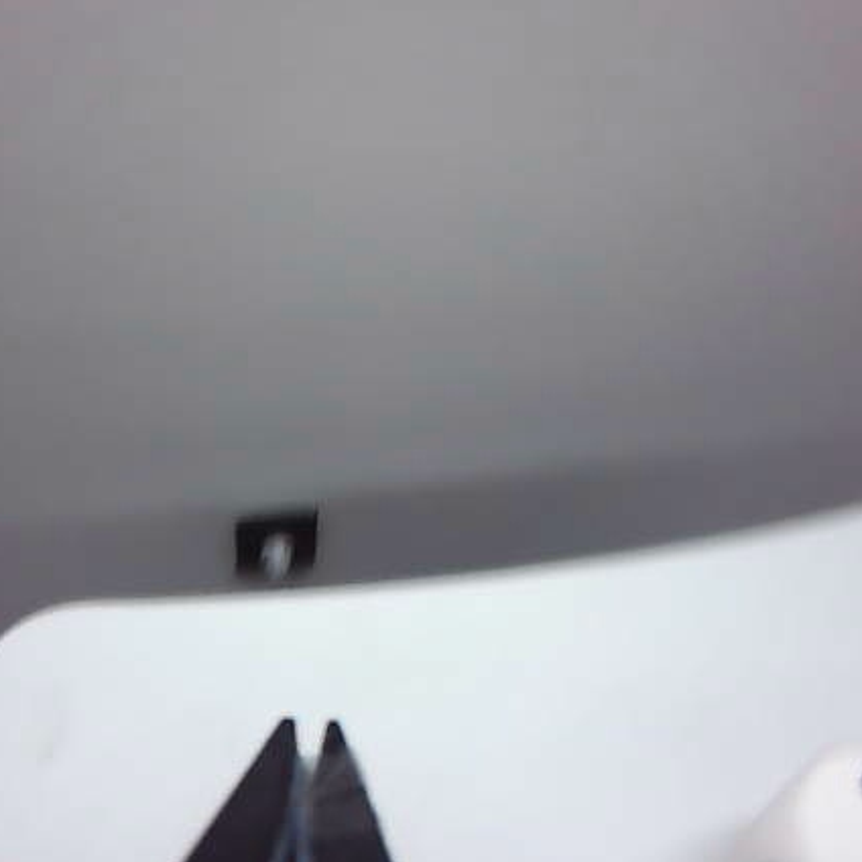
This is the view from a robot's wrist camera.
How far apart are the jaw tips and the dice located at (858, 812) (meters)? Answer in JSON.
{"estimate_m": 0.344}
